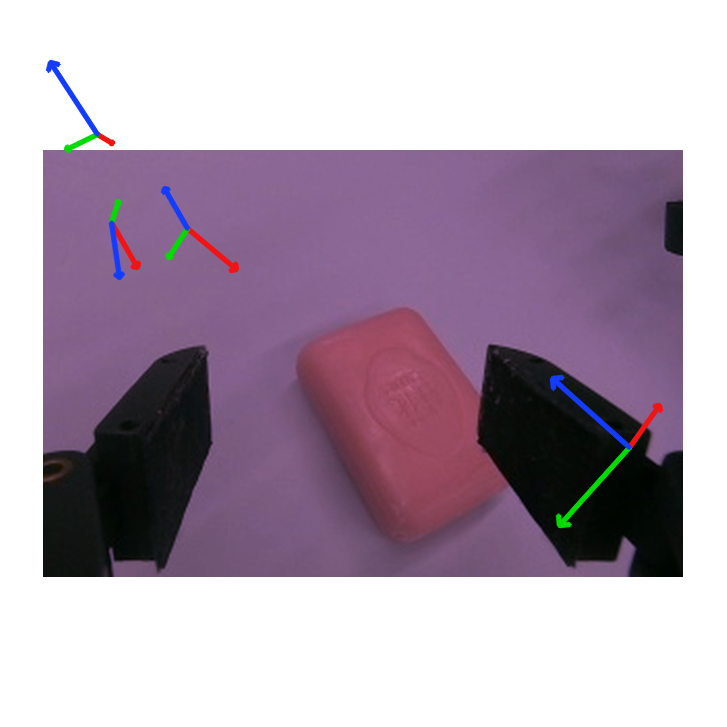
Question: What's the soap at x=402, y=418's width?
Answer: My estimate is 5.4 centimeters.

